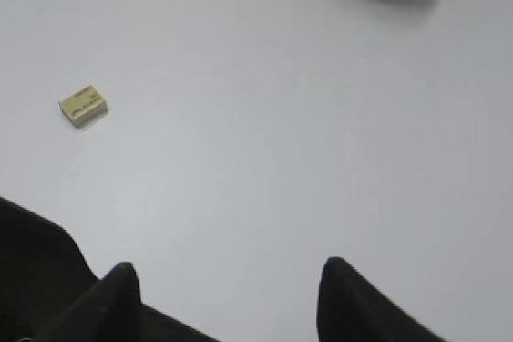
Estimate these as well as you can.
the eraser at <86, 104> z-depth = 0.36 m
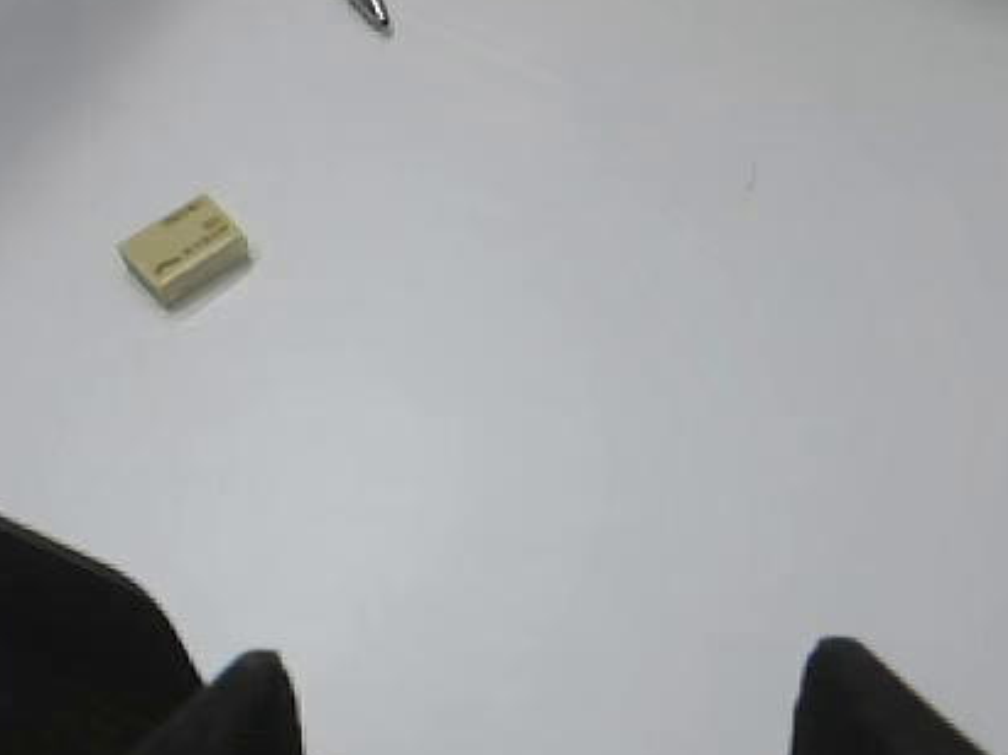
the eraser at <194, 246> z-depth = 0.36 m
